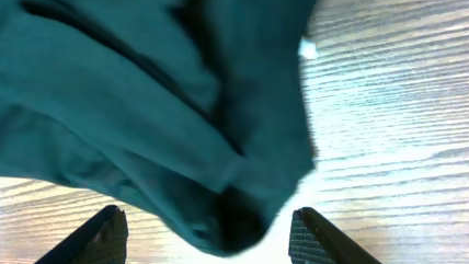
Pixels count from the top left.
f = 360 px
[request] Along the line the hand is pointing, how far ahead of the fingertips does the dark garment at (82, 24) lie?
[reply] Approx. 14.6 cm
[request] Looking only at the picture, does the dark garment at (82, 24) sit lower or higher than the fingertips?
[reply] Higher
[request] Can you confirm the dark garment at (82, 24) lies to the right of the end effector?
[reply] Nope
